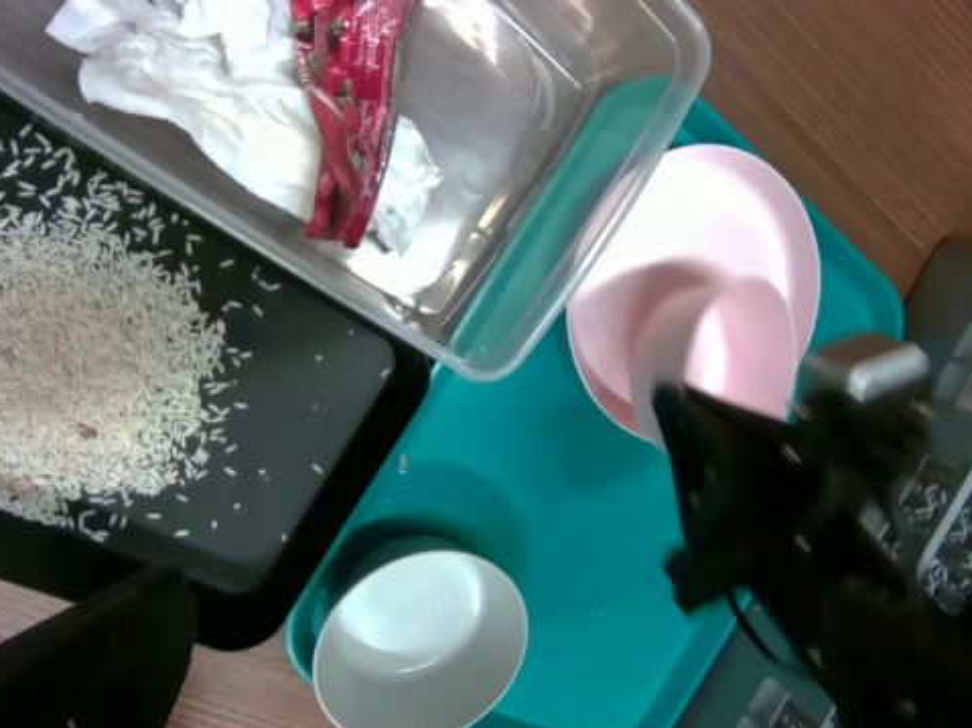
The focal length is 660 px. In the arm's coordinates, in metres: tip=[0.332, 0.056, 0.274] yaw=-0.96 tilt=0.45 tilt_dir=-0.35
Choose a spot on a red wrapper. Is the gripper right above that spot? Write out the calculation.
Red wrapper: pixel (350, 31)
Spot straight below the gripper: (317, 328)
Error right in the picture ≈ 0.015 m
Error up in the picture ≈ 0.138 m
Picture right, in the arm's axes = (cos(yaw), sin(yaw)) = (cos(-0.96), sin(-0.96)) = (0.574, -0.819)
Picture up, in the arm's axes = (-sin(yaw), cos(yaw)) = (0.819, 0.574)
Move = error right × picture right + error up × picture up = 0.015 × (0.574, -0.819) + 0.138 × (0.819, 0.574) = (0.122, 0.067) m
New position = tip + move = (0.332, 0.056) + (0.122, 0.067) = (0.454, 0.123) m
Length of the move = √(0.122² + 0.067²) = 0.139 m
Lined up (within 0.02 m)? 0.139 ≥ 0.02, so no
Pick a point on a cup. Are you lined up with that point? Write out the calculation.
Cup: pixel (421, 647)
Spot straight below the gripper: (317, 328)
Error right in the picture ≈ 0.052 m
Error up in the picture ≈ -0.203 m
Picture right, in the arm's axes = (cos(yaw), sin(yaw)) = (cos(-0.96), sin(-0.96)) = (0.574, -0.819)
Picture up, in the arm's axes = (-sin(yaw), cos(yaw)) = (0.819, 0.574)
Move = error right × picture right + error up × picture up = 0.052 × (0.574, -0.819) + (-0.203) × (0.819, 0.574) = (-0.136, -0.159) m
New position = tip + move = (0.332, 0.056) + (-0.136, -0.159) = (0.196, -0.103) m
Length of the move = √((-0.136)² + (-0.159)²) = 0.209 m
Lined up (within 0.02 m)? 0.209 ≥ 0.02, so no
